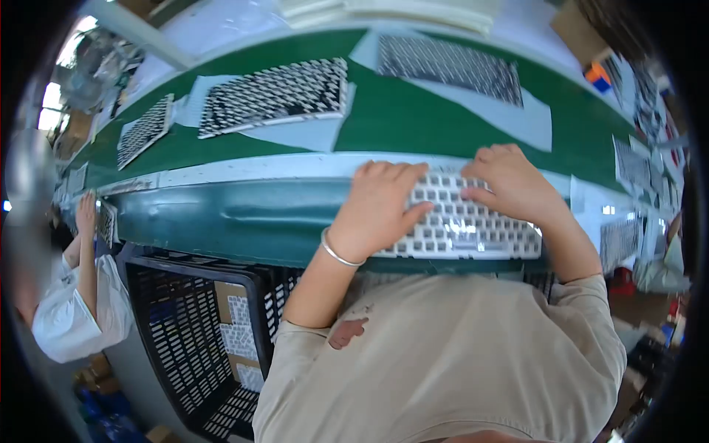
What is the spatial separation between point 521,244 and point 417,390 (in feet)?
0.97

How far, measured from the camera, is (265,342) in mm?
322

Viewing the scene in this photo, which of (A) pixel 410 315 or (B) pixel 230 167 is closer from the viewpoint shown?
(A) pixel 410 315

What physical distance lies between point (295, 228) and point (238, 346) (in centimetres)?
65.5

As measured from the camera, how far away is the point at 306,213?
1.157 feet

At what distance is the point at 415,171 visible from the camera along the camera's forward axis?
0.902 feet

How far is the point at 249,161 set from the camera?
0.37 metres

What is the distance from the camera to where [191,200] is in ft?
1.30

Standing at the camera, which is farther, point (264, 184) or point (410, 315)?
point (264, 184)

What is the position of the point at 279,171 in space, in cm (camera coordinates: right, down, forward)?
(-12.2, -9.0, 35.9)

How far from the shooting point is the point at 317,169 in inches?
13.80

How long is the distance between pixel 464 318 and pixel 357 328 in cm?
12.1

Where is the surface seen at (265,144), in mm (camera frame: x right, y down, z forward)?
(-182, -168, 428)

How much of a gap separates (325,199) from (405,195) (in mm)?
135

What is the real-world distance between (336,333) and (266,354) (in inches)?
6.55

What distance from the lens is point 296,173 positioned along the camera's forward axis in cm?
35.6

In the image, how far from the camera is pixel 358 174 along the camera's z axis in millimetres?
291

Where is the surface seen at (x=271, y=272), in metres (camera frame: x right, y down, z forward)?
(-0.153, 0.090, 0.400)

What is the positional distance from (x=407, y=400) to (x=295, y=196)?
12.49 inches

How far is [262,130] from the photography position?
370 millimetres
